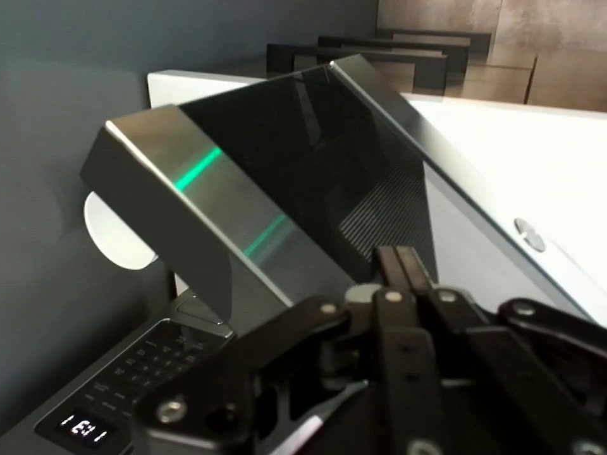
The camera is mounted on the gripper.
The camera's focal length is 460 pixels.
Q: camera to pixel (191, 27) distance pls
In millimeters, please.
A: Somewhere near 576 millimeters.
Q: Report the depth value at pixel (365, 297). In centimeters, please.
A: Pixel (365, 297) sits about 14.0 centimeters away.
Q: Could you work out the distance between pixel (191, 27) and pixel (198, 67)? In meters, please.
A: Close to 0.048 meters.
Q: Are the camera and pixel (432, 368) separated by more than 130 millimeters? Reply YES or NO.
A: NO
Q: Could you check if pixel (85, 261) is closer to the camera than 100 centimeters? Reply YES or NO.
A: YES
